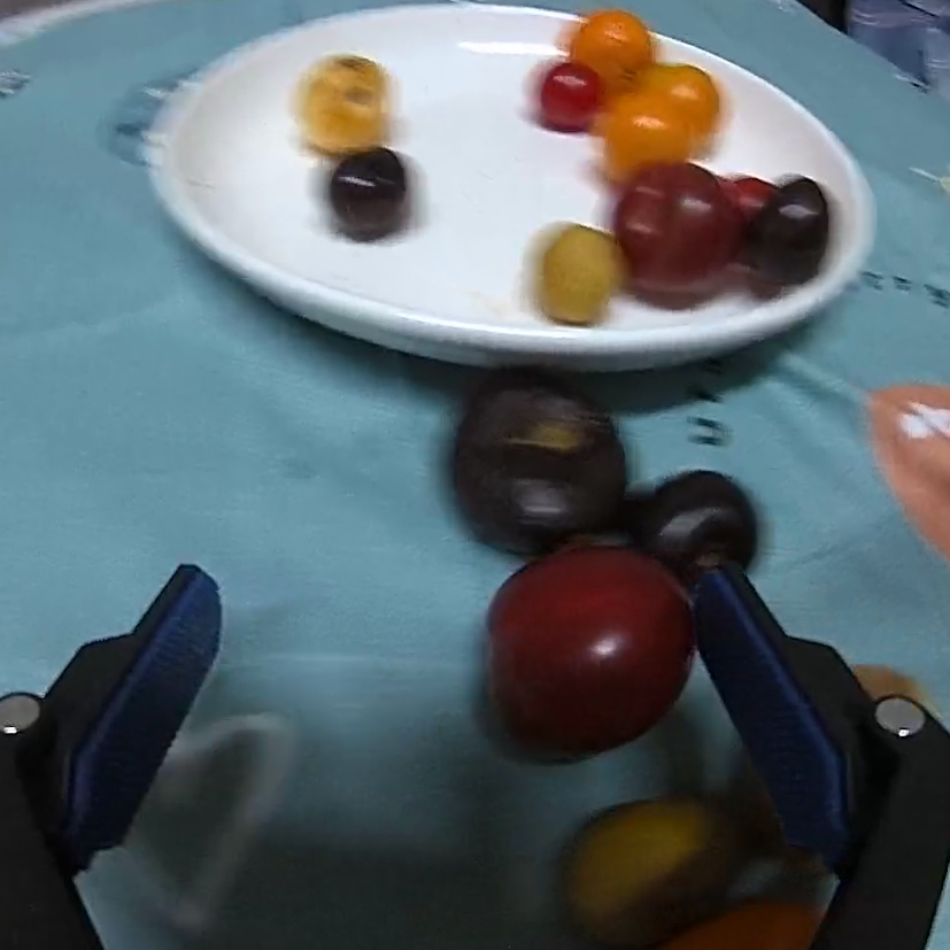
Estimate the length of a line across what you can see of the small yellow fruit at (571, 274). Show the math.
True size ≈ 2.4 cm
Endpoints: (535, 270), (623, 280)
Size in pixels = √((623 − 535)² + (280 − 270)²) = 89 px
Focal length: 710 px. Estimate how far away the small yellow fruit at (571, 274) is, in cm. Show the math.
Depth = focal length × true size / size in pixels = 710 × 2.4 / 89 = 19.1 cm
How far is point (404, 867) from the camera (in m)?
0.10
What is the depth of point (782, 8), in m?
0.42
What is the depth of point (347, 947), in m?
0.09
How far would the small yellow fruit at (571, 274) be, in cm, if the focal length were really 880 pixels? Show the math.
Depth = focal length × true size / size in pixels = 880 × 2.4 / 89 = 23.7 cm
